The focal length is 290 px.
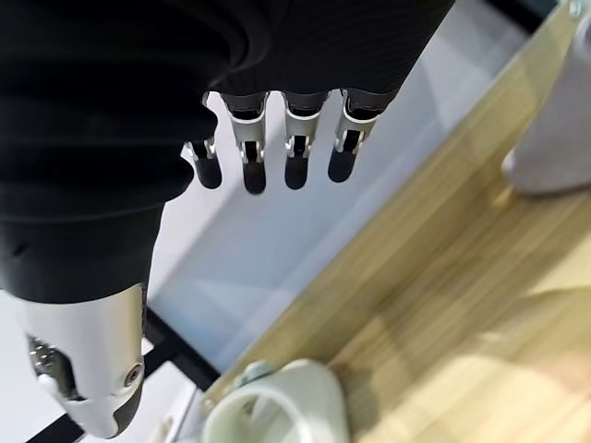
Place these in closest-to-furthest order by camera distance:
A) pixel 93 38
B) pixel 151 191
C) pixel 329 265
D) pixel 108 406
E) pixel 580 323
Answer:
pixel 93 38 → pixel 151 191 → pixel 108 406 → pixel 580 323 → pixel 329 265

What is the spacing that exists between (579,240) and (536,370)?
0.09m

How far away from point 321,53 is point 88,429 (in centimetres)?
12.8

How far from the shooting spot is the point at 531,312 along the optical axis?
171 millimetres

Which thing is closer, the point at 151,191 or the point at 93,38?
the point at 93,38

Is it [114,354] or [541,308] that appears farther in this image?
[541,308]

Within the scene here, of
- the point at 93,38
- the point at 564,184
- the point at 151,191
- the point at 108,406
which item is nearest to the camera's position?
the point at 93,38

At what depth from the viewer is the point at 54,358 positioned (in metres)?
0.07

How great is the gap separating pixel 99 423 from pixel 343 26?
0.13m

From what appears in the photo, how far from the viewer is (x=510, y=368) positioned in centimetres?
15.9

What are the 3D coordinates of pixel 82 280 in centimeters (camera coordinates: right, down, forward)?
(-4.4, 1.0, 6.5)

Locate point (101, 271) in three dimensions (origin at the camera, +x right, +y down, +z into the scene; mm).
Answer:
(-40, 8, 66)

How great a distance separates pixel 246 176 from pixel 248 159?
0.055ft

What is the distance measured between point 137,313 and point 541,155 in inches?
11.09

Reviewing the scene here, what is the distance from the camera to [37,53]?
0.04 meters

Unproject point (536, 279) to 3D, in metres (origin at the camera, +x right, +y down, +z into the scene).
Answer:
(0.161, 0.028, 0.185)

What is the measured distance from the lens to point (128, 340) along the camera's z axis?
0.08 meters

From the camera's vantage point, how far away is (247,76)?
0.07 m

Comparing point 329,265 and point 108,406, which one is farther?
point 329,265

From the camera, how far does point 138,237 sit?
6.8 cm

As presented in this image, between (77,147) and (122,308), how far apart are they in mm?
42

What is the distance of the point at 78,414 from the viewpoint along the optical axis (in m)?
0.09

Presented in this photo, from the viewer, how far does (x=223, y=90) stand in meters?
0.08
